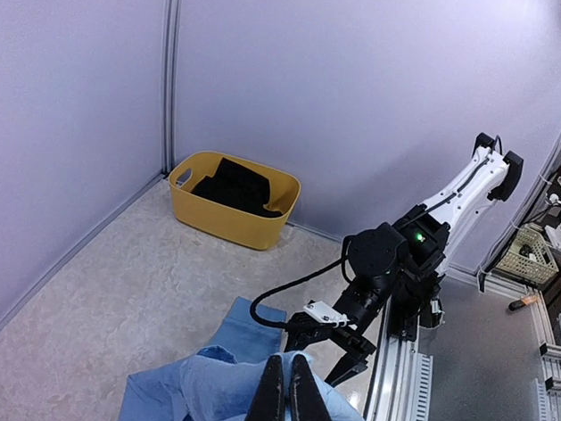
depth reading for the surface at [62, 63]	46 centimeters
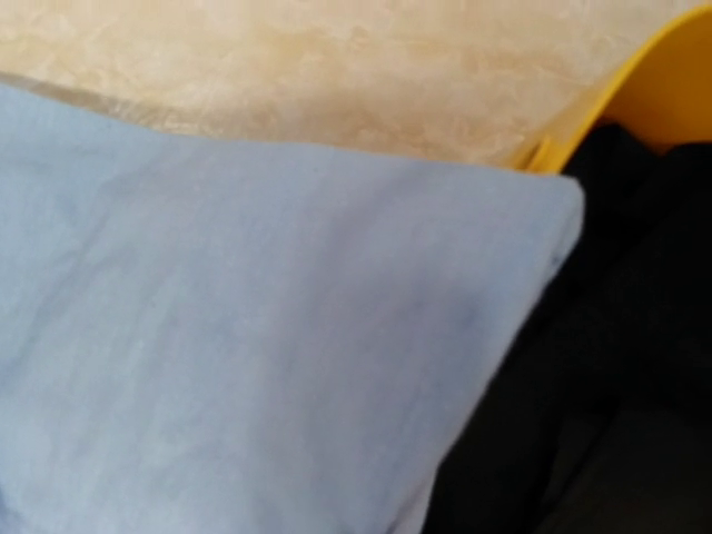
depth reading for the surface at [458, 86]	22 centimeters
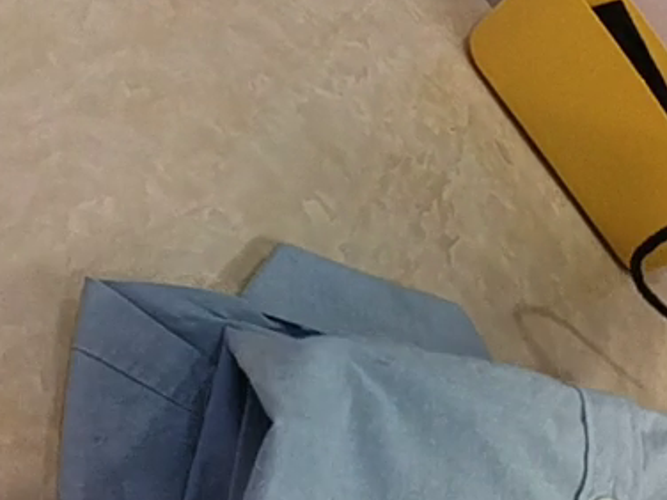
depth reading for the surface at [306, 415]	19 centimeters
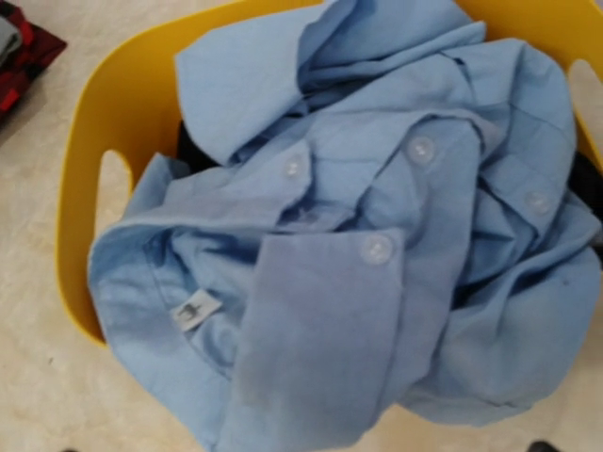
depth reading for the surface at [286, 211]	19 centimeters
